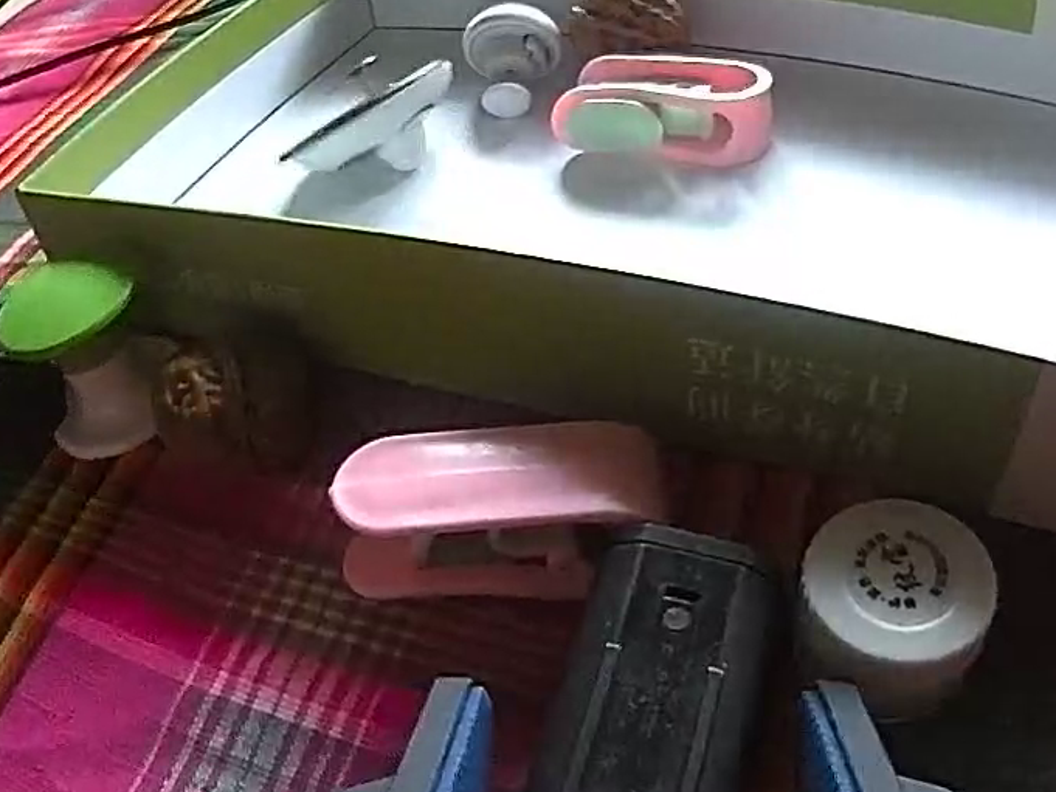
### How far from the camera would you say the white cap located at <893, 599> is?
12.0 cm.

### How long is the pink clip located at <489, 507>, as best you can tell?
4.4 cm.

### For my lab report, what is the width of the pink clip located at <489, 507>?
2.5 cm.

